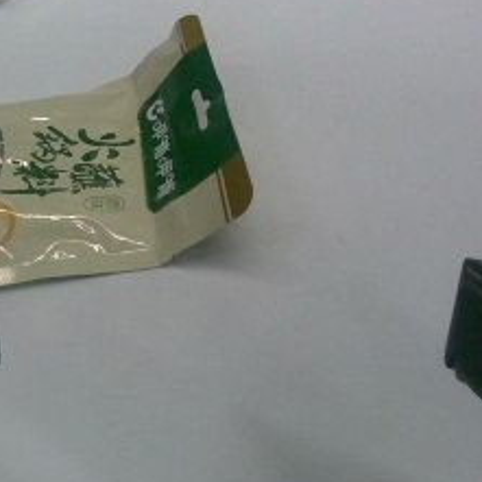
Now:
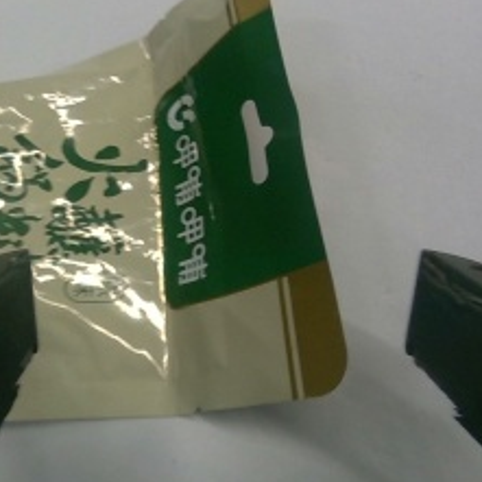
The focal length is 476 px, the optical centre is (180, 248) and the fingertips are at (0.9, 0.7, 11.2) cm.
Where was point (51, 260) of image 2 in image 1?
[74, 191]
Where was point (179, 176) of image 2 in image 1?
[155, 143]
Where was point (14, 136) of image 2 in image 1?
[47, 127]
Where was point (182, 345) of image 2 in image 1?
[161, 228]
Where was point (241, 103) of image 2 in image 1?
[191, 92]
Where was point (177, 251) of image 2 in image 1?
[155, 182]
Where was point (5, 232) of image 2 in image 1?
[43, 178]
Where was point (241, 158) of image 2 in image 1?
[192, 120]
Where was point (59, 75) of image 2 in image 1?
[75, 95]
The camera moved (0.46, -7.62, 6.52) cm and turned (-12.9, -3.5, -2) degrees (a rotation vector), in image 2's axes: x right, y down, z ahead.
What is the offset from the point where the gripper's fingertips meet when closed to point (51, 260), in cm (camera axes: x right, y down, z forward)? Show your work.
Same point in image 1: (74, 191)
Lens distortion: small
Corrected for the turn = (74, 191) rotated by (12.9, 3.5, 2) degrees = (103, 75)
Parallax in y = 75 - 260 = -185 px
Pixels from centre = 75 - 248 = -173 px
Depth = (focal length · move down - pixels from centre · move ahead) / parallax = (476 · (-7.62) - (-173) · 6.52) / (-185) = (-3627.12 - (-1127.96)) / (-185) = -2499.16 / (-185) = 13.5 cm
Right of the camera = (x - centre x) · depth / focal length = (51 - 180) · 13.5 / 476 = -3.7 cm
Down from the camera = (y - centre y) · depth / focal length = (260 - 248) · 13.5 / 476 = 0.3 cm
Offset = (right, down, depth) - fingertips = (-3.7, 0.3, 13.5) - (0.9, 0.7, 11.2) = (-4.6, -0.4, 2.3) cm
Is that point where the fingertips would close? no
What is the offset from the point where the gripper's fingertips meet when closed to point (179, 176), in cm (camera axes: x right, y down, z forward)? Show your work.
Same point in image 1: (155, 143)
Lens distortion: small
Corrected for the turn = (155, 143) rotated by (12.9, 3.5, 2) degrees = (189, 22)
Parallax in y = 22 - 176 = -154 px
Pixels from centre = 22 - 248 = -226 px
Depth = (focal length · move down - pixels from centre · move ahead) / parallax = (476 · (-7.62) - (-226) · 6.52) / (-154) = (-3627.12 - (-1473.52)) / (-154) = -2153.6 / (-154) = 14.0 cm
Right of the camera = (x - centre x) · depth / focal length = (179 - 180) · 14.0 / 476 = 0.0 cm
Down from the camera = (y - centre y) · depth / focal length = (176 - 248) · 14.0 / 476 = -2.1 cm
Offset = (right, down, depth) - fingertips = (0.0, -2.1, 14.0) - (0.9, 0.7, 11.2) = (-0.9, -2.8, 2.8) cm
Is that point where the fingertips would close? no
